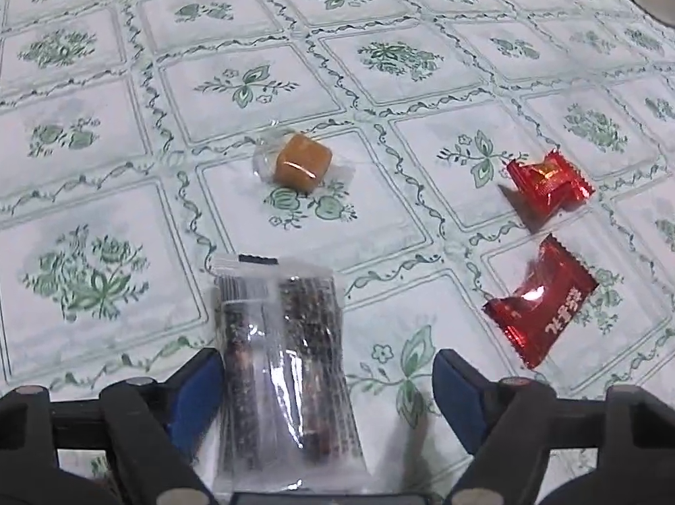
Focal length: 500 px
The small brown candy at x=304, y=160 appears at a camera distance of 220 mm.
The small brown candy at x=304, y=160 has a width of 22 mm.
